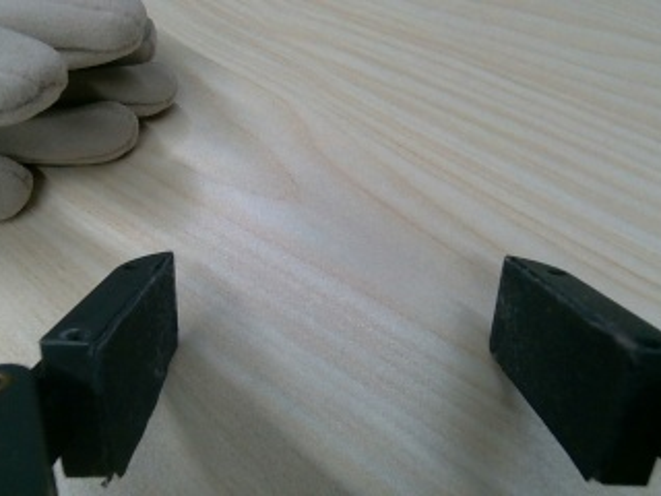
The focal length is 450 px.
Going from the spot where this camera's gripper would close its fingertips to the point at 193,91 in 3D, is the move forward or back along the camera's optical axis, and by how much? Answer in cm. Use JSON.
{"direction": "forward", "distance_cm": 3.0}

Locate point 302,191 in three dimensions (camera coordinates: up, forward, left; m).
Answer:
(0.016, 0.127, 0.008)

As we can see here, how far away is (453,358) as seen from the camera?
107 mm

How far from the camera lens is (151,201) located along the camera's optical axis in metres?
0.121

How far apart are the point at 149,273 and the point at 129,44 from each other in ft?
0.215

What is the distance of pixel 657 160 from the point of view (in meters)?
0.142

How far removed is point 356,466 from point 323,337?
0.028m

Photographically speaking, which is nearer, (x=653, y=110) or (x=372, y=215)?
(x=372, y=215)

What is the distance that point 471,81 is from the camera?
154mm

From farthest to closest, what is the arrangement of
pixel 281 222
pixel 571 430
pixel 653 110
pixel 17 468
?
1. pixel 653 110
2. pixel 281 222
3. pixel 571 430
4. pixel 17 468

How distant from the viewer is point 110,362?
6.0cm

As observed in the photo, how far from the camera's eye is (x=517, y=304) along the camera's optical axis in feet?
0.279

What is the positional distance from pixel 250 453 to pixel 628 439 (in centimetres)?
6.6

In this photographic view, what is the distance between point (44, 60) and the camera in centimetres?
7.9

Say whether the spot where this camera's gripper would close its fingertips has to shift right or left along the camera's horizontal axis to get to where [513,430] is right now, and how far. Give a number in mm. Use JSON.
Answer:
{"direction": "right", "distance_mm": 40}

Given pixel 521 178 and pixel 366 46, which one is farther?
pixel 366 46

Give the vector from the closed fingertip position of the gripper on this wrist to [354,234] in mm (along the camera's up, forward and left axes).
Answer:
(10, 8, -7)

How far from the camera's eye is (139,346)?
0.229 feet

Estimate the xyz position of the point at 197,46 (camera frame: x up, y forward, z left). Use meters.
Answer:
(0.071, 0.153, 0.047)

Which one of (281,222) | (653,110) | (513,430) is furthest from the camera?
(653,110)

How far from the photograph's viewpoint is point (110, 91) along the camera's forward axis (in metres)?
0.124

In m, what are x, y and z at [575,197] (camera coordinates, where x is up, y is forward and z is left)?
(0.014, 0.133, -0.069)

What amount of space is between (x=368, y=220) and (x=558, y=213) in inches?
2.09

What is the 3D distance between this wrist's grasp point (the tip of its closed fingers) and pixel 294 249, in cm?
1.1

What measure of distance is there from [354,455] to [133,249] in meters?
0.074

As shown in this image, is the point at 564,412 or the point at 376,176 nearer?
the point at 564,412

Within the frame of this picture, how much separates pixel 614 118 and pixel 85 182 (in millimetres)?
163
